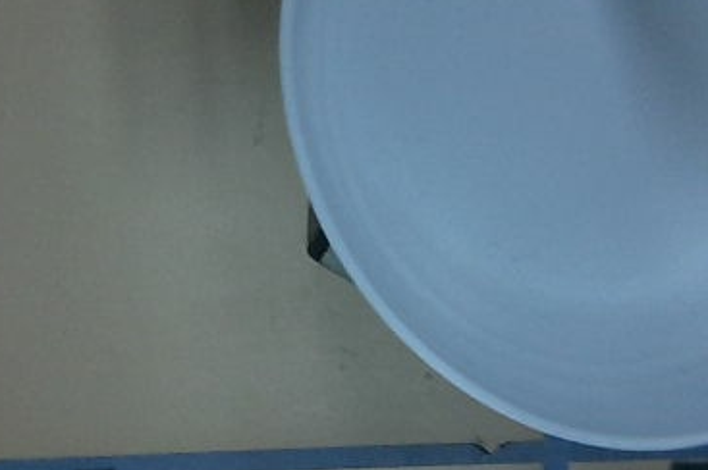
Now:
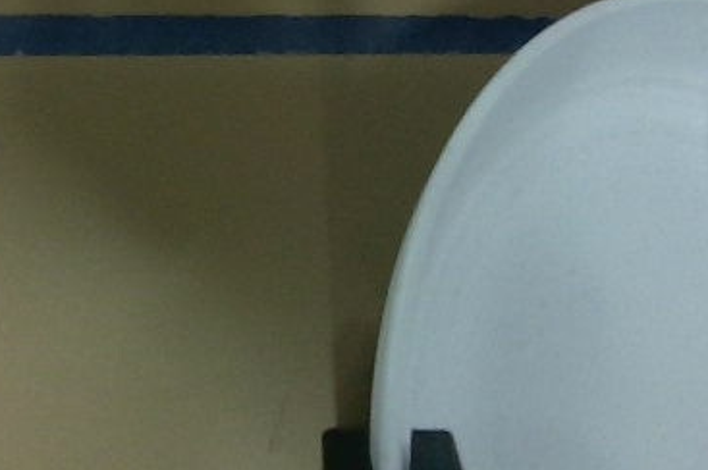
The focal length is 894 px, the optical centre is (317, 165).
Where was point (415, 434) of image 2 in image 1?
on the gripper
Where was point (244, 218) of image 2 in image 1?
out of view
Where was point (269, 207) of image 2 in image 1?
out of view
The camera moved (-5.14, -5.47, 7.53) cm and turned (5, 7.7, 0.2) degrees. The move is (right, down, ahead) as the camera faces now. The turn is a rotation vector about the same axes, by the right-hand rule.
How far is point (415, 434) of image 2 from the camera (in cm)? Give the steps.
Match in image 1: it moves with the camera, so can't triangulate
Estimated depth ~ 15.7 cm
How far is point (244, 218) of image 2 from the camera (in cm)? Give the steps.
Match in image 1: out of view, so can't triangulate
Estimated depth ~ 22.4 cm
